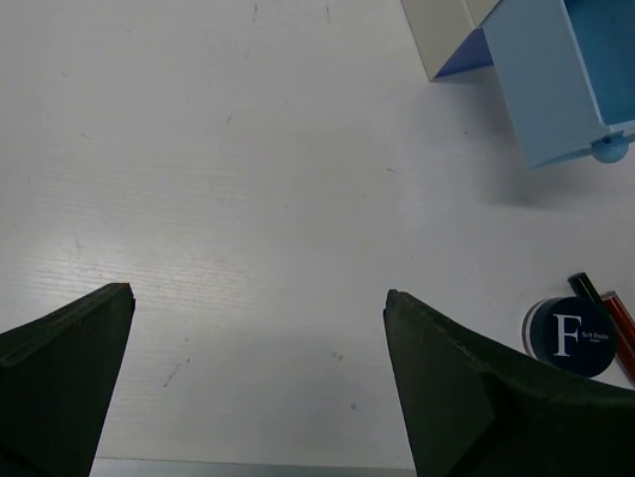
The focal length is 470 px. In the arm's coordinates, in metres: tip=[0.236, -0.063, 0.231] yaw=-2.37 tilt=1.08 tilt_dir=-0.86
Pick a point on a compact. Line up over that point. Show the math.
Compact: at (568, 331)
Where the gripper would land: (235, 320)
Error right in the picture ≈ 0.254 m
Error up in the picture ≈ -0.009 m
Picture right, in the arm's axes = (cos(yaw), sin(yaw)) = (cos(-2.37), sin(-2.37)) = (-0.717, -0.697)
Picture up, in the arm's axes = (-sin(yaw), cos(yaw)) = (0.697, -0.717)
Move = error right * picture right + error up * picture up = 0.254 * (-0.717, -0.697) + (-0.009) * (0.697, -0.717) = (-0.188, -0.171) m
Target = tip + move = (0.236, -0.063) + (-0.188, -0.171) = (0.048, -0.234) m
Distance to move = sqrt((-0.188)^2 + (-0.171)^2) = 0.254 m
Lined up already (within 0.02 m)? 0.254 >= 0.02, so no
